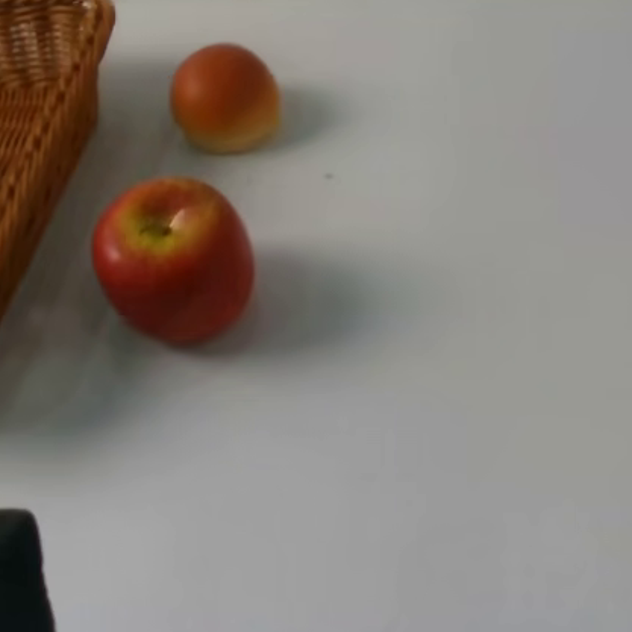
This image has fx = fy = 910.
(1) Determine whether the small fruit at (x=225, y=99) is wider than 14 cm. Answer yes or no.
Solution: No
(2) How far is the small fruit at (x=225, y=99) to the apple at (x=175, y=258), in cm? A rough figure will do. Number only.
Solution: 15
